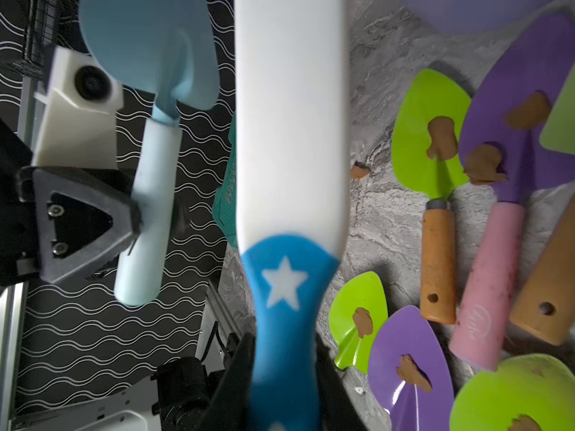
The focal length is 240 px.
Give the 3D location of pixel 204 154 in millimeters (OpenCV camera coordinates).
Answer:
(-207, -142, 592)

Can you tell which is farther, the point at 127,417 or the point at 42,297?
the point at 42,297

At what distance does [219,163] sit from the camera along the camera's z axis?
0.615 metres

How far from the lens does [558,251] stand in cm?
13.6

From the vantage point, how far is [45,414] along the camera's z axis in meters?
0.513

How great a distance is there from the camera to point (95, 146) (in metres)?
0.172

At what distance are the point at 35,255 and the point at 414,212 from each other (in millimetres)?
291

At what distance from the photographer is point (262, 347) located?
0.215 ft

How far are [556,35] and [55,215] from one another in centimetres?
31.8

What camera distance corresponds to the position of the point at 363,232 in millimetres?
276

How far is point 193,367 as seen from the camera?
0.386 metres

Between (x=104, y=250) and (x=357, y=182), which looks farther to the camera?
(x=357, y=182)

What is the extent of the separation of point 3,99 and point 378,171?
2.002ft

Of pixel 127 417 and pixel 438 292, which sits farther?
pixel 127 417

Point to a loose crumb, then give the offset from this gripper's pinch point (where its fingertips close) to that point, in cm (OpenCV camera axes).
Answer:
(359, 172), offset (8.2, -9.8, 19.2)

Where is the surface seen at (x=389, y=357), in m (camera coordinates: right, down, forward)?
(0.094, 0.122, 0.227)

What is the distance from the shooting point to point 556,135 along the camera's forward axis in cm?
14.8

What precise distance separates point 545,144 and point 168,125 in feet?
0.723
